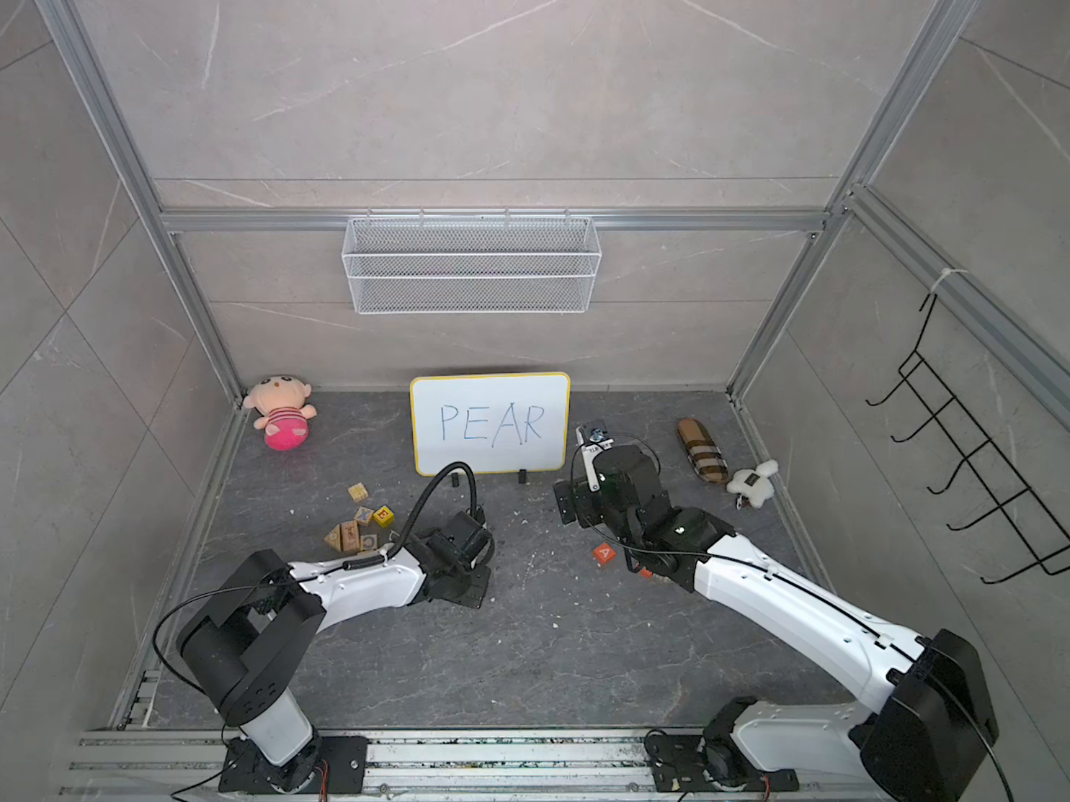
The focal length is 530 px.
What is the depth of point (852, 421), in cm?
94.3
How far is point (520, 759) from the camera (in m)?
0.765
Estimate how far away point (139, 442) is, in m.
0.915
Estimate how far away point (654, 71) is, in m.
0.776
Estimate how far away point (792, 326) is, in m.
1.100
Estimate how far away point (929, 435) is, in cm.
75.9
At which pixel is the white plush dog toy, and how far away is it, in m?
(754, 487), 1.026 m
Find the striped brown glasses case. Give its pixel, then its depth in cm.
(704, 456), 107.9 cm
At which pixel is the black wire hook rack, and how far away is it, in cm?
(1049, 544), 60.6 cm
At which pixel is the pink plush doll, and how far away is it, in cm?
(280, 402), 111.8 cm
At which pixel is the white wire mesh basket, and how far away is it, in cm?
(382, 276), 95.6 cm
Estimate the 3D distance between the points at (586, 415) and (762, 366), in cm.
41.6
